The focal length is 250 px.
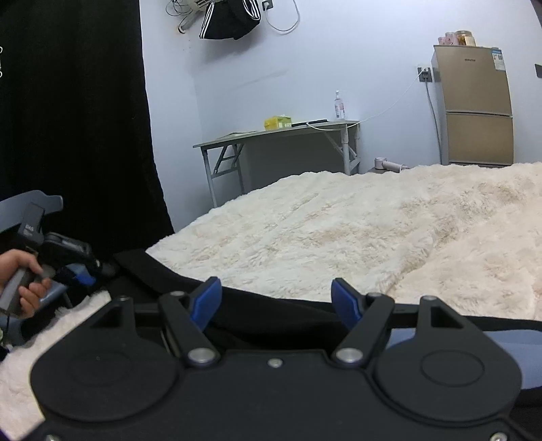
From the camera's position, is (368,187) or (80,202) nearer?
(368,187)

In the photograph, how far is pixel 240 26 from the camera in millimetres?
1416

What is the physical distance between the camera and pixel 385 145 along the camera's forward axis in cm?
141.3

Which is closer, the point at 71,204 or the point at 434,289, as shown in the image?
the point at 434,289

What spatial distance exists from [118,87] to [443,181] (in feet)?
5.736

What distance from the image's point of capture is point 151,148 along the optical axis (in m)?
1.517

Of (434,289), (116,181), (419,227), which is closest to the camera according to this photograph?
(434,289)

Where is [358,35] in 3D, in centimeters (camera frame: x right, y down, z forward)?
(51.9, -121.0, 121.3)

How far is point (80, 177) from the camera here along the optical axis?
1.113m

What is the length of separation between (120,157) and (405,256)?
1609mm

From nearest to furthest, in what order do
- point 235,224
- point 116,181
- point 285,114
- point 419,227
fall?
1. point 419,227
2. point 235,224
3. point 116,181
4. point 285,114

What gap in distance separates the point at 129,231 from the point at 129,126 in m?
0.684

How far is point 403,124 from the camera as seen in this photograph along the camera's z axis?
4.299 ft

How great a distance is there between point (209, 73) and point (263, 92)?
57.4cm

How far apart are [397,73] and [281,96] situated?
80.8 centimetres

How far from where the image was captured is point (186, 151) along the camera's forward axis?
6.384 ft

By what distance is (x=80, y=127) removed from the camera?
105.4cm

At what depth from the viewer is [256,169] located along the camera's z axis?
6.224 feet

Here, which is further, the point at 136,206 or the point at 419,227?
the point at 136,206

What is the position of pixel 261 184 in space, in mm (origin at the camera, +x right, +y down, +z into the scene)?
(-124, -315, 1919)

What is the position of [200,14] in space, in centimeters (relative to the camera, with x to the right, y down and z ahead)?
(-69.2, -188.5, 159.8)

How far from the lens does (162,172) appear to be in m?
1.755

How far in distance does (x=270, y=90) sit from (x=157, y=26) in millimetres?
1191
